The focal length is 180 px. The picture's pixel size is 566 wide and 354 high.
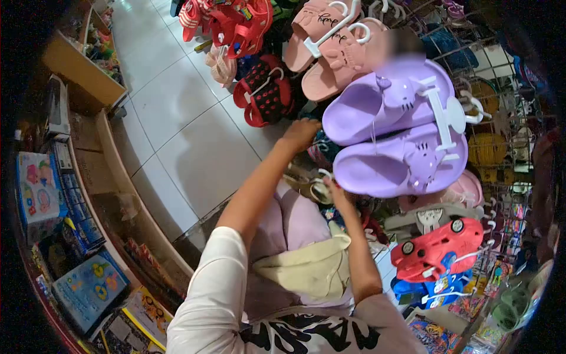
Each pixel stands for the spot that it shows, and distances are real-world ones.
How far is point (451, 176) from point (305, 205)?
0.950ft

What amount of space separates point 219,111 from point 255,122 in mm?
294

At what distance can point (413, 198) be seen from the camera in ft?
1.139

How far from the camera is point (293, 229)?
0.374m

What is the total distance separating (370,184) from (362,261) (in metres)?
0.187

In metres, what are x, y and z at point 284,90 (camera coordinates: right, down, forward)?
(-0.009, -0.259, 0.460)

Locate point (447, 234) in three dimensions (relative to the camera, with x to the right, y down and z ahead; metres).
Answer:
(0.252, 0.081, 0.193)

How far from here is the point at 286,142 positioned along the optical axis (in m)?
0.351

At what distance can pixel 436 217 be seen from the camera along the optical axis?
230mm

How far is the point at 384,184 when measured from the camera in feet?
0.872

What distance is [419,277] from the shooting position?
0.837 ft

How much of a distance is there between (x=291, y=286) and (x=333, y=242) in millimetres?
129

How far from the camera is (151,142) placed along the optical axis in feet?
2.383

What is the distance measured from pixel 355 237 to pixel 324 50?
377mm

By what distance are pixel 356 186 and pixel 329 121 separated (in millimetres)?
120

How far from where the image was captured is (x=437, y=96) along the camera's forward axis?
0.506ft

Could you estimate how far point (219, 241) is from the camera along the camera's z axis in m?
0.224

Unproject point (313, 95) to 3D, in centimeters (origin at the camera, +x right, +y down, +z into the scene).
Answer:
(5.4, -18.3, 34.6)
